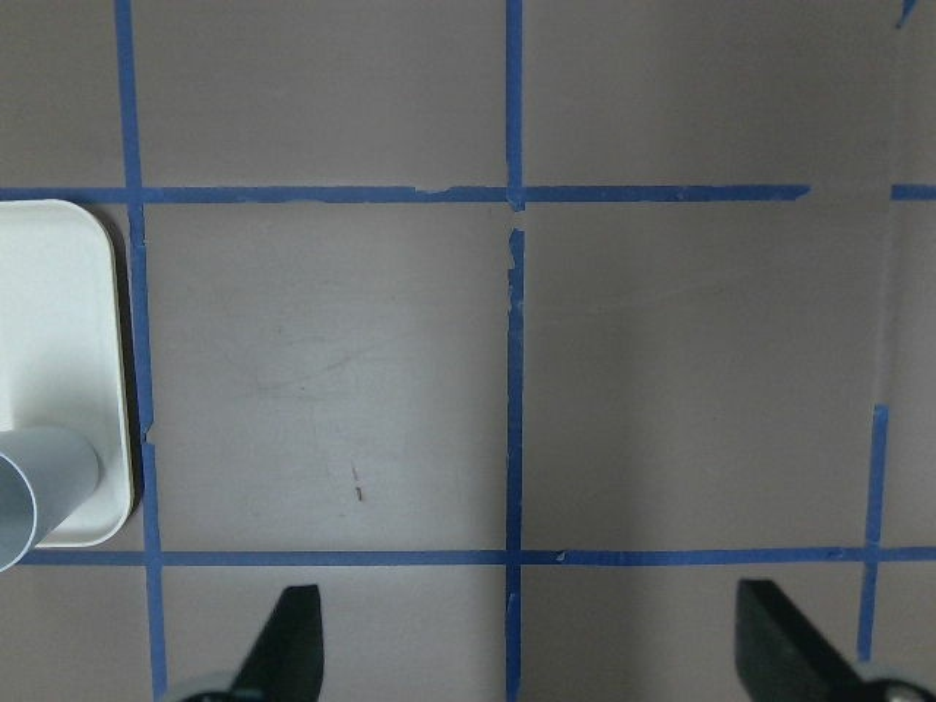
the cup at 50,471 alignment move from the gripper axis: 25.5 cm to the left; 3.4 cm down
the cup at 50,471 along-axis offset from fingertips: 22.5 cm
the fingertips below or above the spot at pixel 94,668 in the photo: above
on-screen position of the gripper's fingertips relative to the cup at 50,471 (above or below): below
